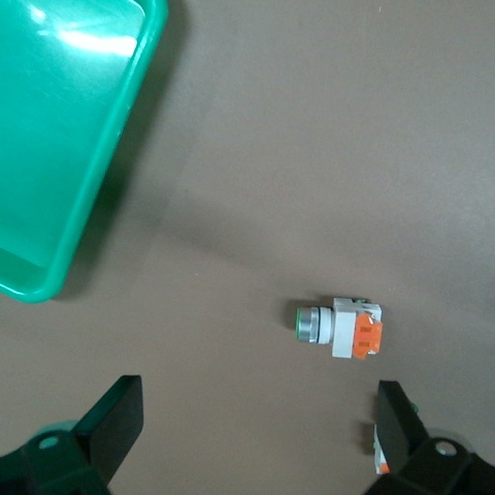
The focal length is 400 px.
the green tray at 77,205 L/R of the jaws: left
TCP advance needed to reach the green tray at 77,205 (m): 0.120
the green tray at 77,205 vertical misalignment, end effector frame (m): up by 0.084
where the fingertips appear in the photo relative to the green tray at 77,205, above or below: below
